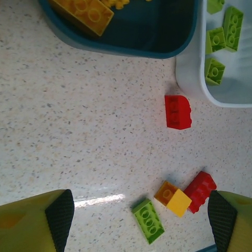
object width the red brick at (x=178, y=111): 0.04 m
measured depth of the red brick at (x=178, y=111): 0.28 m
